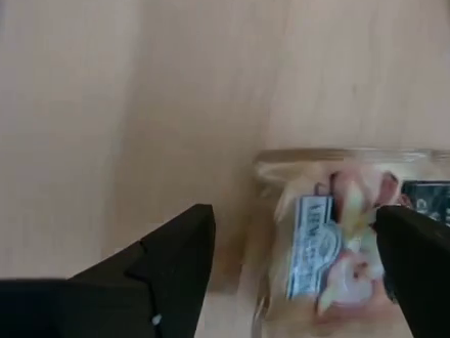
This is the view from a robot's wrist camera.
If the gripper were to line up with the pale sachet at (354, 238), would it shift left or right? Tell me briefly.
Easy: right.
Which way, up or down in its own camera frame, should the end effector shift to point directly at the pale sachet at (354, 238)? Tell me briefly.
Direction: down.
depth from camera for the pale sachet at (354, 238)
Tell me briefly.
Somewhere near 0.114 m.
